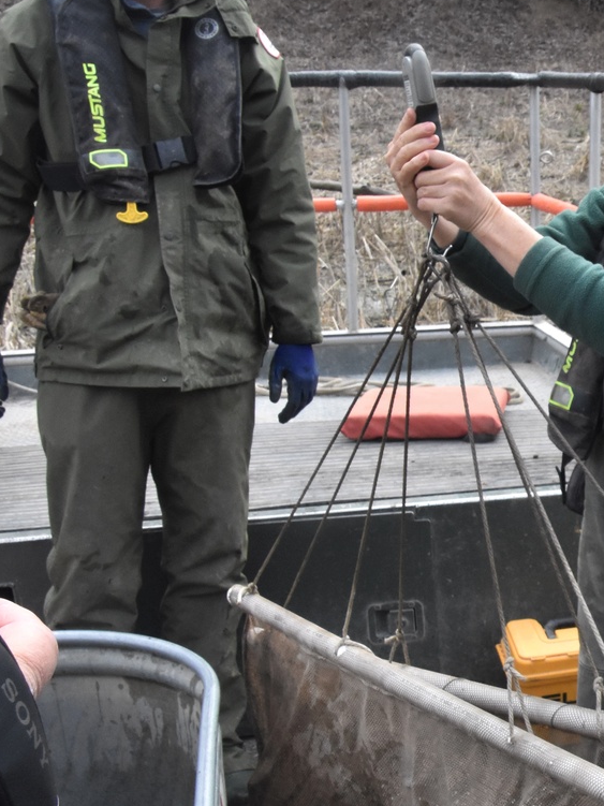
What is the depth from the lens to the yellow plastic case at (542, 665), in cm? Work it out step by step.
Edges: (533, 619), (533, 696)
Physical span parallel to the image plane: about 20.9 cm
Span in pixels = 696 - 619 = 77 px
Focal length: about 1220 px
Distance = focal length * physical span / span in pixels = 1220 * 20.9 / 77 = 331.1 cm
